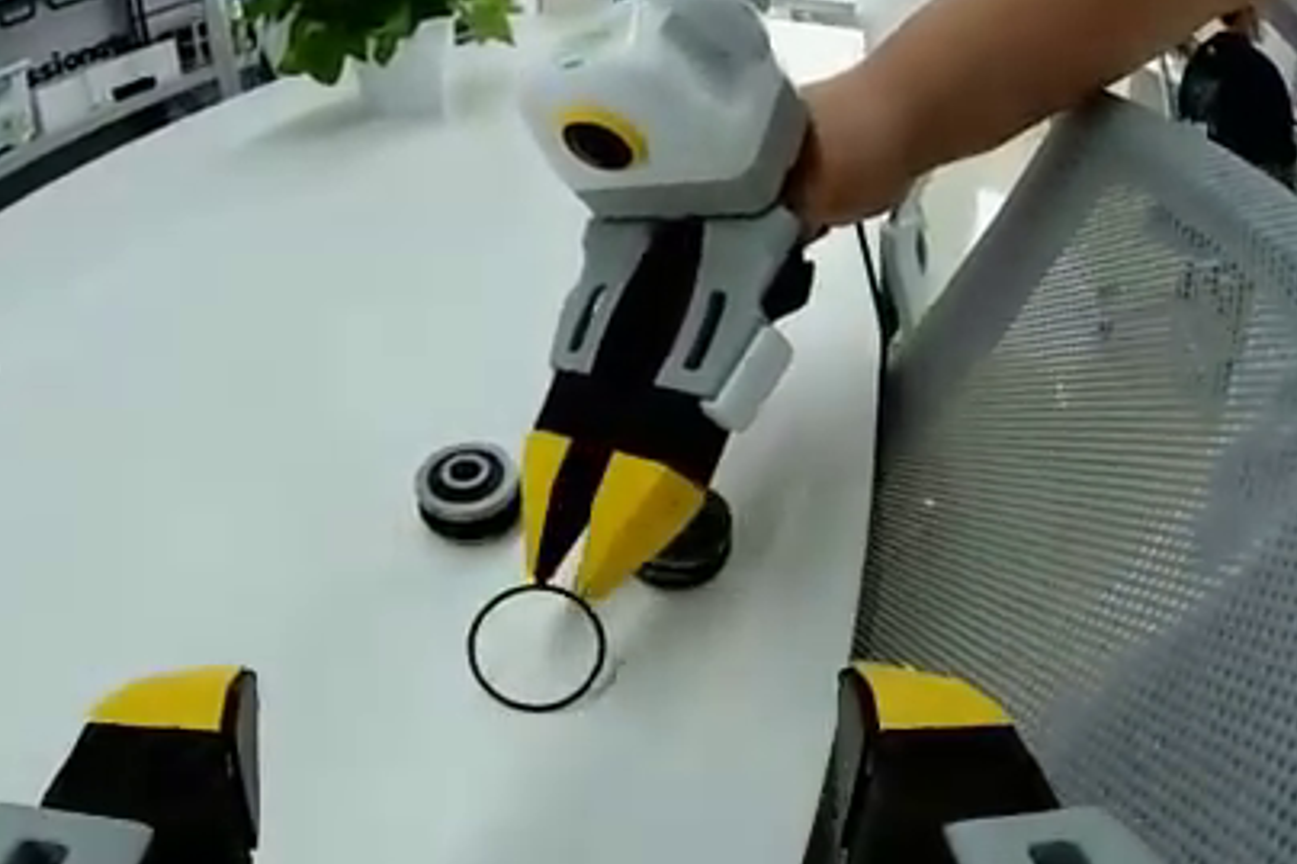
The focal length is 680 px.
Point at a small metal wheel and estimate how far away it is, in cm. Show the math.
Position in the image: (467, 486)
Edge pixels: (467, 444), (467, 541)
Size in the image = 541 − 444 = 97 px
Physical size ≈ 3.9 cm
Distance from the camera = focal length × physical size ÷ size in the image = 680 × 3.9 ÷ 97 = 27.3 cm
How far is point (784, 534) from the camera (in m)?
0.26
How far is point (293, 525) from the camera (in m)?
0.27
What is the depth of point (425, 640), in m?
0.22
